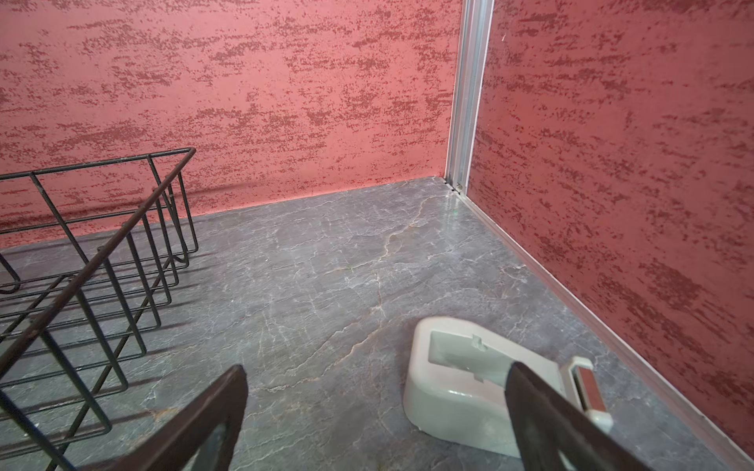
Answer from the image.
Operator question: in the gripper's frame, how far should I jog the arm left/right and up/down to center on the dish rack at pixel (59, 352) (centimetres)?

left 16.1 cm; down 2.4 cm

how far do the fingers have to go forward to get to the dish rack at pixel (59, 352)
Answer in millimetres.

31 mm

